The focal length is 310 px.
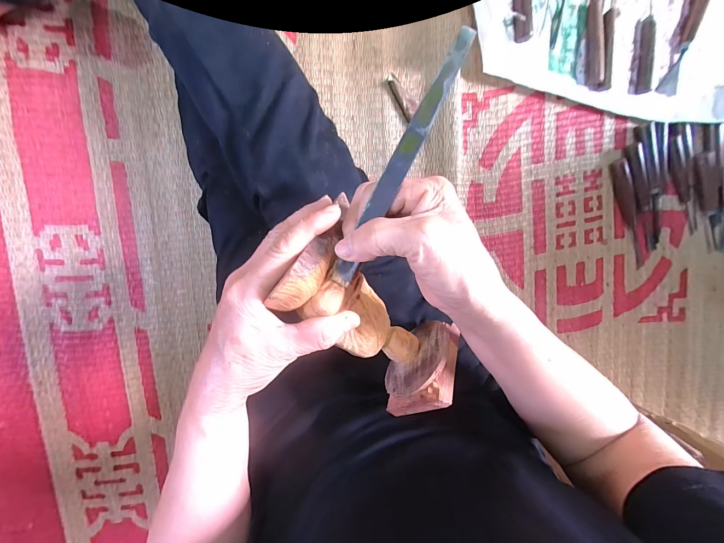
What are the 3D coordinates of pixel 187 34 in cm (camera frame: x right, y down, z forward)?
(-15.7, -21.2, 27.7)

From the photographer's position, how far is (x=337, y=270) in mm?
215

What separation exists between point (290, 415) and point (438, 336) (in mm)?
185

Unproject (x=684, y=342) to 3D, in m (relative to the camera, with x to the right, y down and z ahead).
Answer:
(0.550, 0.121, 0.529)

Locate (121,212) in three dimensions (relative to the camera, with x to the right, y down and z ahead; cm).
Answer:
(-32.4, -8.0, 41.5)

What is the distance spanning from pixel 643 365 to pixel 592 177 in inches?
13.19

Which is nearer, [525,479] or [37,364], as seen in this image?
[525,479]

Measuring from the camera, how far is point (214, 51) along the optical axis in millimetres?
276

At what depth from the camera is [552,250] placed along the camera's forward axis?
49.2cm

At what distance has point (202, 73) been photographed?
287mm

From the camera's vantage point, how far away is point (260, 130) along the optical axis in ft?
0.93

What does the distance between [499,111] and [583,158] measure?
15.2 centimetres

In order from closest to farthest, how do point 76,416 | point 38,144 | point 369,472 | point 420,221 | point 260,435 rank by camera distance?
1. point 420,221
2. point 369,472
3. point 260,435
4. point 38,144
5. point 76,416

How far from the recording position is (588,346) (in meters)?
0.52

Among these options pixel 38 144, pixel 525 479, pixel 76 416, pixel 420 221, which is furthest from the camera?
pixel 76 416

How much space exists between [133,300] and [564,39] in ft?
2.34

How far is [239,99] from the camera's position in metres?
0.28

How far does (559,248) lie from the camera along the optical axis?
493mm

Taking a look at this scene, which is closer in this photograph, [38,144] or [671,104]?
[38,144]

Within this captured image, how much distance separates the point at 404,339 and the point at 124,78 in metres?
0.47

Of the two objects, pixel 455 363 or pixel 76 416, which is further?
pixel 76 416

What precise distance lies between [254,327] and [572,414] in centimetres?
24.6

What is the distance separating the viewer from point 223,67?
279 millimetres
